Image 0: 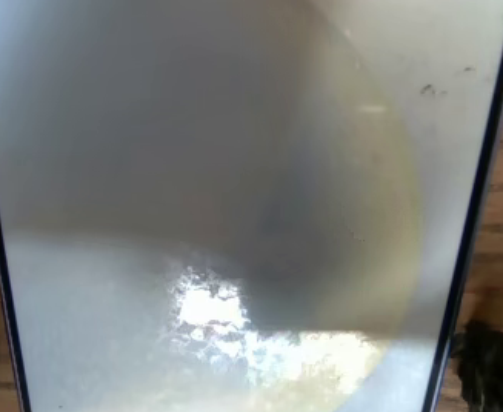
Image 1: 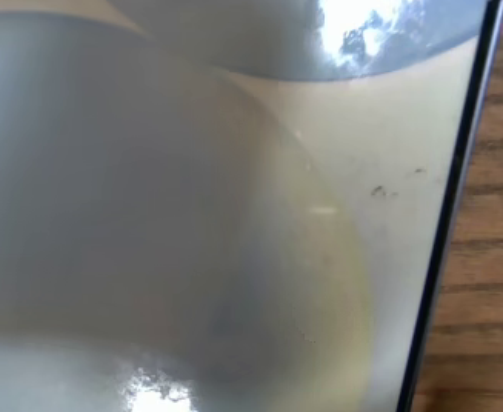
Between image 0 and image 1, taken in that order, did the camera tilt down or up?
up
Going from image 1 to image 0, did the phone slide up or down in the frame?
up
